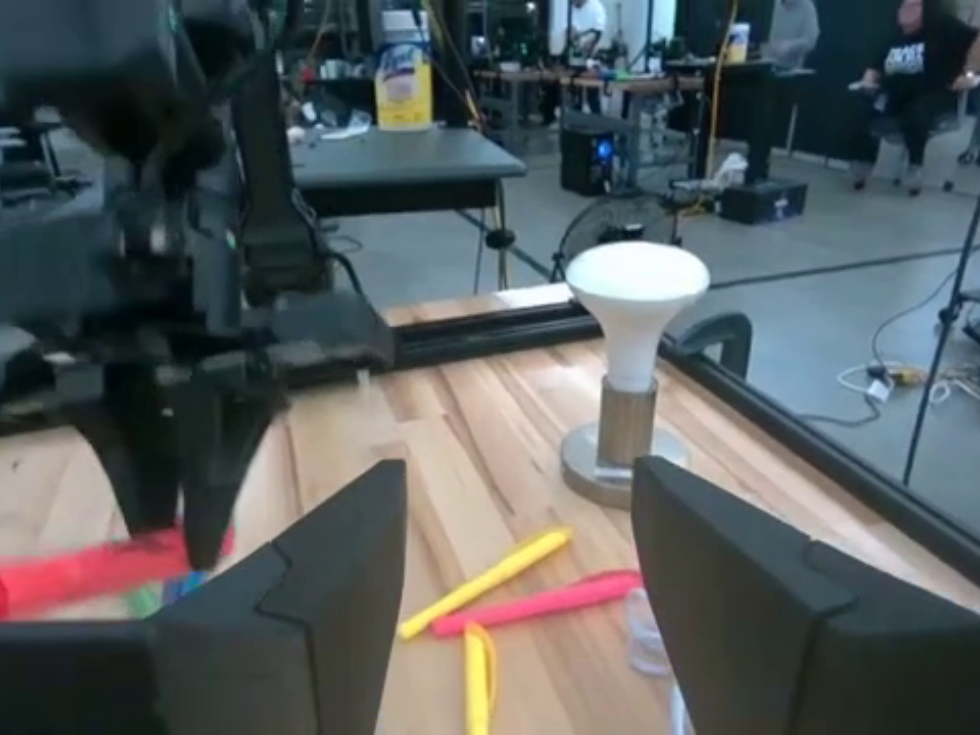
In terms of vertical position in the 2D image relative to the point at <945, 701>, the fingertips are further up.
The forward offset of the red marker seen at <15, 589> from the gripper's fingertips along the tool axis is 5 cm.
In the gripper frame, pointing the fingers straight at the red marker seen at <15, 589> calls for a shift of 14 cm left and 7 cm down.
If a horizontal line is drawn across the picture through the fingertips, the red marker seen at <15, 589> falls below it.
